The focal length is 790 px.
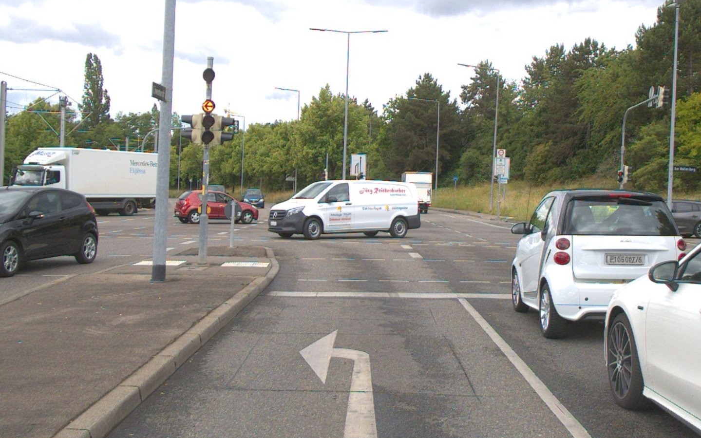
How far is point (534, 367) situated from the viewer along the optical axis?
686cm

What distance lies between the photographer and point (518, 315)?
9749mm

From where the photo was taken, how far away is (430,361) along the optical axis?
715 centimetres

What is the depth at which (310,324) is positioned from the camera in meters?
9.02

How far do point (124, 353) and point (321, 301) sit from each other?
182 inches

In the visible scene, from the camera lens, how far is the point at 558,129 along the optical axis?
7674 cm

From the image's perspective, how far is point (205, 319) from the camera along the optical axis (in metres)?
8.45

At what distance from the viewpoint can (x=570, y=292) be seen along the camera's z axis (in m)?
8.04

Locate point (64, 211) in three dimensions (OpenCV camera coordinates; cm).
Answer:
(-547, -15, 1528)

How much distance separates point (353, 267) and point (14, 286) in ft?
20.8

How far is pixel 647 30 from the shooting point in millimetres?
62449

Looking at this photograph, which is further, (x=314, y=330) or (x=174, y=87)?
(x=174, y=87)

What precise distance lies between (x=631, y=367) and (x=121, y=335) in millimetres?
4519

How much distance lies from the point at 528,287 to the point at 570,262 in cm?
177

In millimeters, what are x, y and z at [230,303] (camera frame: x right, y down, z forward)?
(-1447, 971, 9627)

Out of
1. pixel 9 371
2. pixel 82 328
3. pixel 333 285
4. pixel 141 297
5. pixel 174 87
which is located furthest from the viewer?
pixel 333 285

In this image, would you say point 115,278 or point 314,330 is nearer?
point 314,330

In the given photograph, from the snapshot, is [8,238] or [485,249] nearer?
[8,238]

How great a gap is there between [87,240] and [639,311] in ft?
40.9

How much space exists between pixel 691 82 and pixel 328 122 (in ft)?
99.0

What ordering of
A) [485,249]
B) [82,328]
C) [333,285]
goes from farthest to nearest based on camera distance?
[485,249], [333,285], [82,328]

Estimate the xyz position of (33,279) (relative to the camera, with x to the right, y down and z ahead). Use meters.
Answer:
(-5.16, 0.94, 13.08)

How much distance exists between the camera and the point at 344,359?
23.3ft
